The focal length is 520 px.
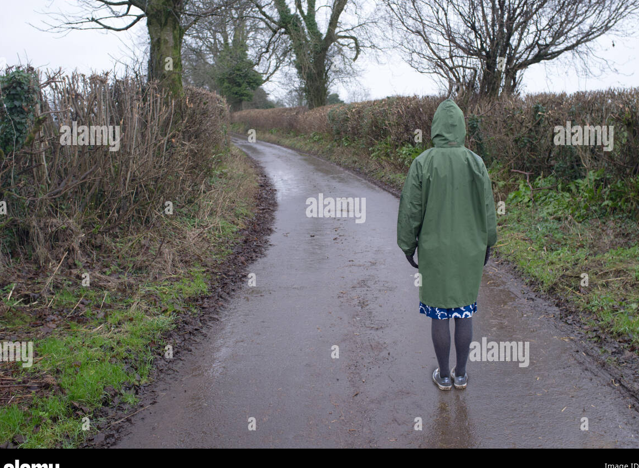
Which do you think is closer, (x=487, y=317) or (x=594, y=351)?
(x=594, y=351)

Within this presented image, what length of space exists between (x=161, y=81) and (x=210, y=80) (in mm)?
33542

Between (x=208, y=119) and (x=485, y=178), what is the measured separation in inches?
349

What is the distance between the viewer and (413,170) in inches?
156

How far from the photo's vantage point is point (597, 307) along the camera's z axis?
538 centimetres

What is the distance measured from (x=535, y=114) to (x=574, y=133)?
135cm

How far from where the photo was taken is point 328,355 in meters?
4.77

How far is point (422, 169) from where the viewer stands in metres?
3.91

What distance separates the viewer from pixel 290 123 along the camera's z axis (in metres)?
32.4

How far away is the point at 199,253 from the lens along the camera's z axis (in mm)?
7695

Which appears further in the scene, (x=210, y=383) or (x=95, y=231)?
(x=95, y=231)

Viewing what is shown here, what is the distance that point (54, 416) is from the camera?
3.77 metres

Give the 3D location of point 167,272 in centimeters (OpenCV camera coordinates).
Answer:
(-193, 49, 674)

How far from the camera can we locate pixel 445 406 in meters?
3.84

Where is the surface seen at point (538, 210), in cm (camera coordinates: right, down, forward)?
(375, -40, 886)

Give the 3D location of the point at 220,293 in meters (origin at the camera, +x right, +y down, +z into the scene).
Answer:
(-1.23, 0.74, 6.56)

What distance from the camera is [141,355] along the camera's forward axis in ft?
15.5

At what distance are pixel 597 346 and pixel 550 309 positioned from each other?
3.29 feet

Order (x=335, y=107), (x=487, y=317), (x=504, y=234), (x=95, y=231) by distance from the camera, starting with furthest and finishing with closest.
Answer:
(x=335, y=107) → (x=504, y=234) → (x=95, y=231) → (x=487, y=317)

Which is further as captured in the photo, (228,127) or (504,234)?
(228,127)

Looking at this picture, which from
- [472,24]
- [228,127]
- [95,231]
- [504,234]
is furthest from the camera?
[228,127]

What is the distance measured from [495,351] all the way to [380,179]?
1149cm
